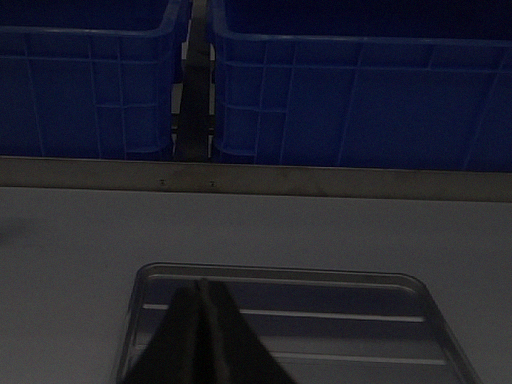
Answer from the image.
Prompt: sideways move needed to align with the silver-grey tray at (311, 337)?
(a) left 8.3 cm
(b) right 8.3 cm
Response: b

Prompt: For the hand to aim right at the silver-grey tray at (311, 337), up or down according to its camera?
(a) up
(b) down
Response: b

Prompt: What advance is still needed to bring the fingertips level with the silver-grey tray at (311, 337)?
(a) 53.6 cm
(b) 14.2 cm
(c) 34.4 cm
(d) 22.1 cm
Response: d

